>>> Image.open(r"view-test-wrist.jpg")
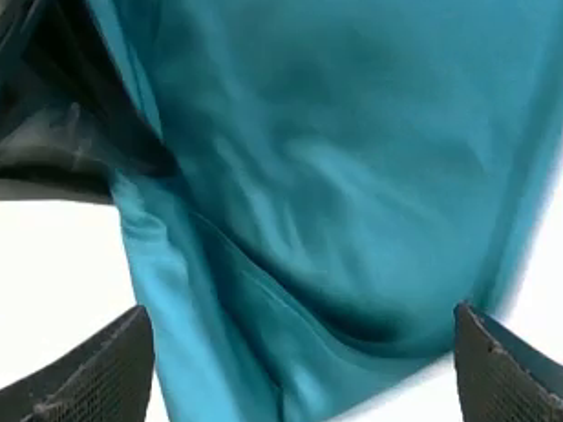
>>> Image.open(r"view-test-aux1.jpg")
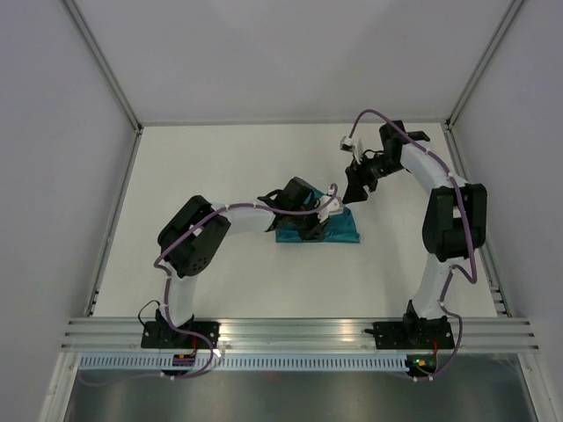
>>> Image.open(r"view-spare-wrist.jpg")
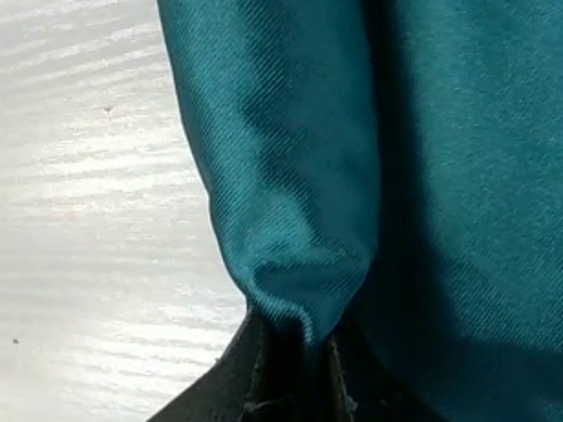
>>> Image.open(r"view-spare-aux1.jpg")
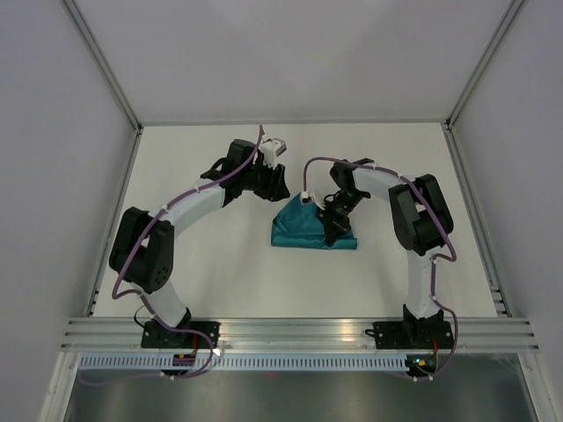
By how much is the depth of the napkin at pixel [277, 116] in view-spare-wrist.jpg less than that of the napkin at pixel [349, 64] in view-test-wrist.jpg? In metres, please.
0.127
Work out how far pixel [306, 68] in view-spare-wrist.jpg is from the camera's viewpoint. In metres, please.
0.122
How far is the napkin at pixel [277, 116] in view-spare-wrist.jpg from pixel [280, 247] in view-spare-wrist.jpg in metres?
0.023
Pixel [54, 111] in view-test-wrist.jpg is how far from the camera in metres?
0.194
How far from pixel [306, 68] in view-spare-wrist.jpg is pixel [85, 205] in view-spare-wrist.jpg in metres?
0.091
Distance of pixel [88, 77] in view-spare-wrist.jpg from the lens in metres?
0.174
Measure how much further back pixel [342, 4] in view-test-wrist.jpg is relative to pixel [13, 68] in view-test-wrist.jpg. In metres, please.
0.085
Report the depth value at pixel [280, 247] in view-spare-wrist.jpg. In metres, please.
0.124
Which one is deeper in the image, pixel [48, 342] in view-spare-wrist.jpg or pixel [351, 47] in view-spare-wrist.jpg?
pixel [48, 342] in view-spare-wrist.jpg
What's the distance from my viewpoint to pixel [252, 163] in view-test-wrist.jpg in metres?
0.265
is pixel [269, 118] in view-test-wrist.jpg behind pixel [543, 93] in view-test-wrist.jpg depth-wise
Yes
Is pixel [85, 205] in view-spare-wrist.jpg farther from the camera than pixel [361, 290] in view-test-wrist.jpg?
No
